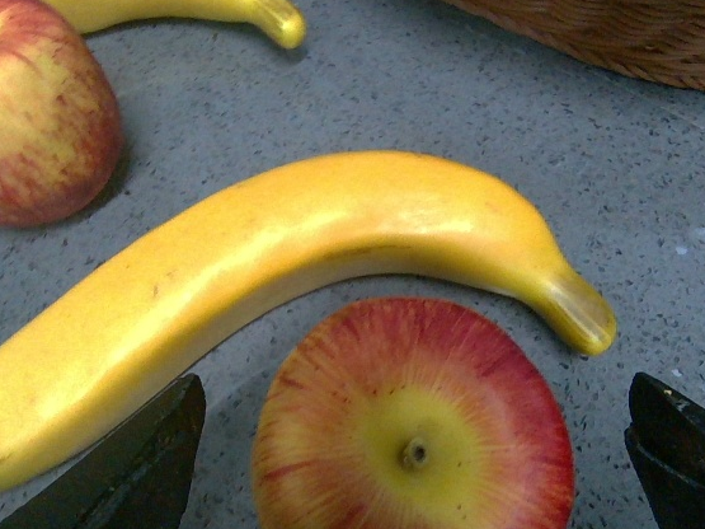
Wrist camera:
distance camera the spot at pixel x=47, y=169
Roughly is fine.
About 16 cm.
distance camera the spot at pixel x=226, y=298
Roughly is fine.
About 14 cm.
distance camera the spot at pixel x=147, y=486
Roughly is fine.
About 8 cm.
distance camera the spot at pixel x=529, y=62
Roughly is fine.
About 23 cm.
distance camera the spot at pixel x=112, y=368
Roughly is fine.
About 13 cm.
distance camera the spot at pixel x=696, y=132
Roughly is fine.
About 20 cm.
